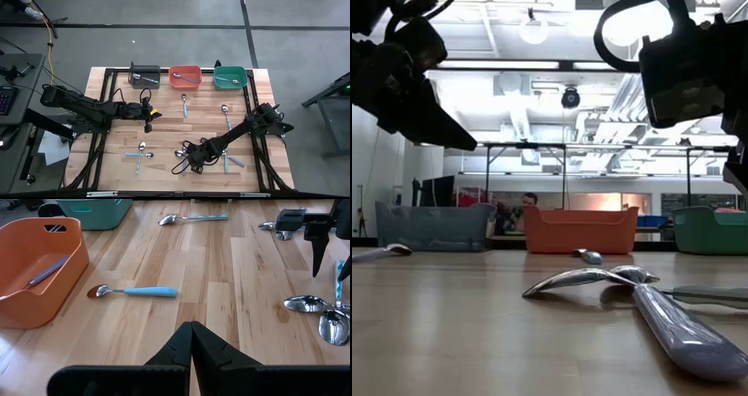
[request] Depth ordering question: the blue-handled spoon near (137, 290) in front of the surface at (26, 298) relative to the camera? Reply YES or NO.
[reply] NO.
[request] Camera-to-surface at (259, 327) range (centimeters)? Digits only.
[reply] 24.5
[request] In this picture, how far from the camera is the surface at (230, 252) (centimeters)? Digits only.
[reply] 35.7
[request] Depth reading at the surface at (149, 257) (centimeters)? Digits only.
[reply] 36.2
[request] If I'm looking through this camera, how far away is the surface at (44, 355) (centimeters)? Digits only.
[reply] 23.7
